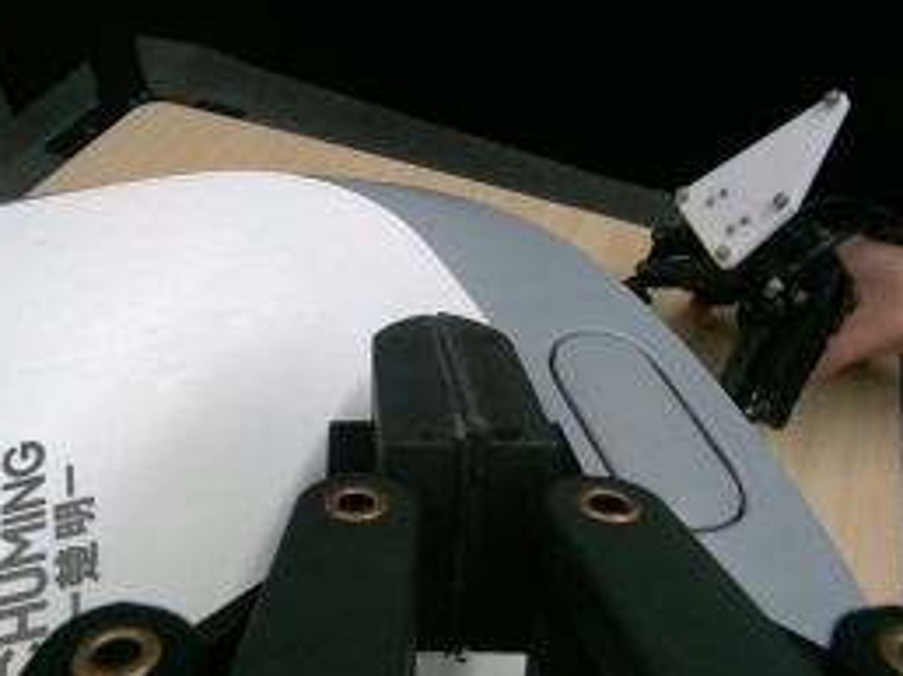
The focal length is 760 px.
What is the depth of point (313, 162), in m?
0.64
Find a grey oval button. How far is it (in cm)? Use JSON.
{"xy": [645, 425], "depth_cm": 12.1}
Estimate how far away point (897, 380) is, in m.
0.45
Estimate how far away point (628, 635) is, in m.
0.06
